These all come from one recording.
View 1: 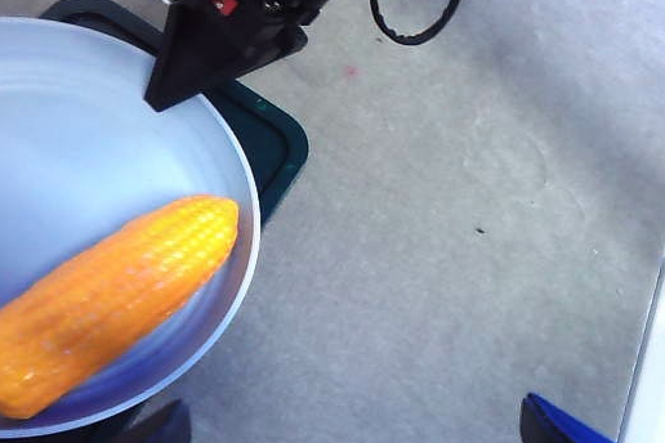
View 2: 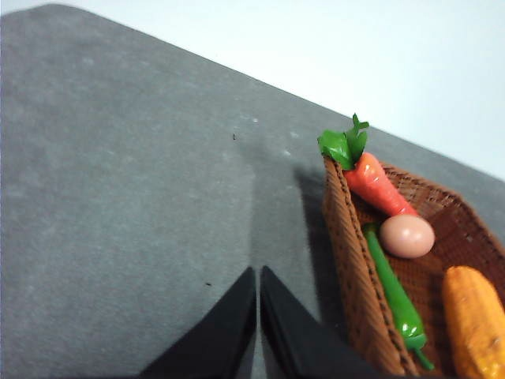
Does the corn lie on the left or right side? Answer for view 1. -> Left.
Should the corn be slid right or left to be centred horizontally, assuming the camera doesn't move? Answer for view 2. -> Left.
